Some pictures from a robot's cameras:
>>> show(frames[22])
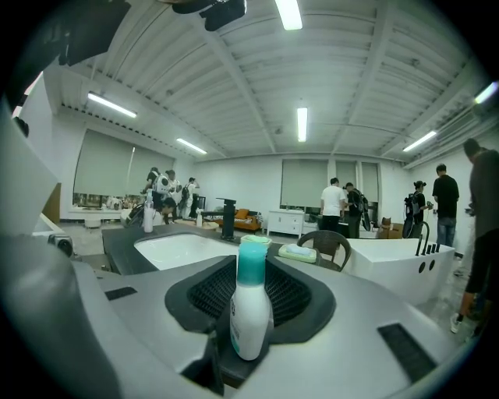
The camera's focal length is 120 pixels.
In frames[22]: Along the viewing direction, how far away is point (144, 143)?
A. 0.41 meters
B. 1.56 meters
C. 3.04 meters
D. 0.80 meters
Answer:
C
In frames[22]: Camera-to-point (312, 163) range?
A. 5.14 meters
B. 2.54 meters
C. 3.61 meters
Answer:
C
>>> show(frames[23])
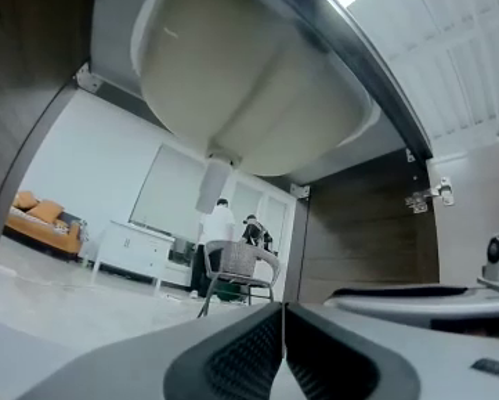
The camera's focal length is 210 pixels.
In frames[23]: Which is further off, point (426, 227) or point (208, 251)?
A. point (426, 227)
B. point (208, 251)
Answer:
B
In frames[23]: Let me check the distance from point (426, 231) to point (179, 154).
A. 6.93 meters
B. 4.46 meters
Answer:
B
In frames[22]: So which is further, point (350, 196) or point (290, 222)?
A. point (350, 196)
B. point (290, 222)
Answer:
B
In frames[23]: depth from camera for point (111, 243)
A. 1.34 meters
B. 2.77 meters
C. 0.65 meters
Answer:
B
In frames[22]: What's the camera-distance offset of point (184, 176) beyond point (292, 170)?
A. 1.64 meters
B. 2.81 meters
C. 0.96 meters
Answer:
C
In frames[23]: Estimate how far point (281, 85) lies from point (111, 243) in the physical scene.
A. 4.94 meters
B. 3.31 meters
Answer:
B
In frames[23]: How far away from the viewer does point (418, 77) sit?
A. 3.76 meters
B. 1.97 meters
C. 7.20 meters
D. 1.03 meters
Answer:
B
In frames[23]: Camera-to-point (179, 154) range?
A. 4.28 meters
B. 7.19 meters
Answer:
A
